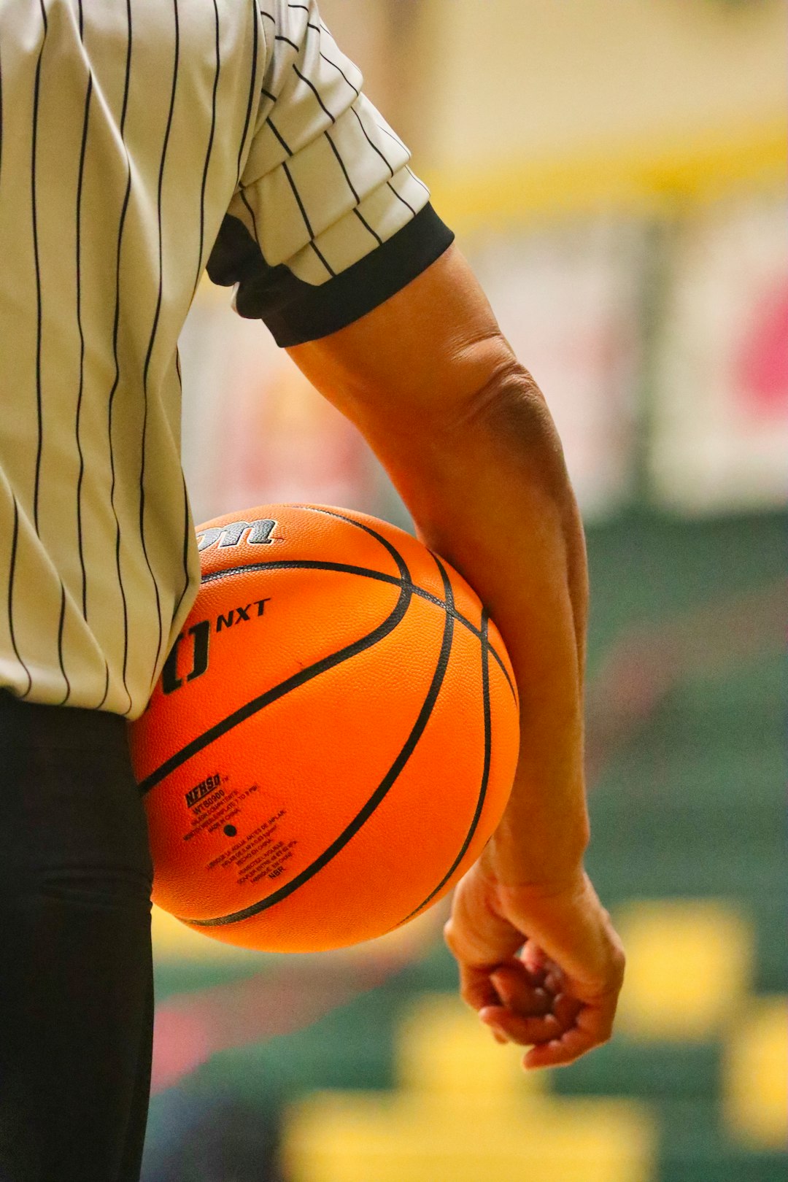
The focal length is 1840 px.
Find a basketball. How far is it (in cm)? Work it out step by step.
Pixel: (322, 732)
Edge pixels: (279, 948), (364, 516)
Size in pixels = √((364 − 279)² + (948 − 516)²) = 440 px
Physical size ≈ 23.6 cm
Distance from the camera = focal length × physical size ÷ size in pixels = 1840 × 23.6 ÷ 440 = 98.7 cm
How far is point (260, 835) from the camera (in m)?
0.957
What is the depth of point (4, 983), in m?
0.806
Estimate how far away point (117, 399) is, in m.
0.870
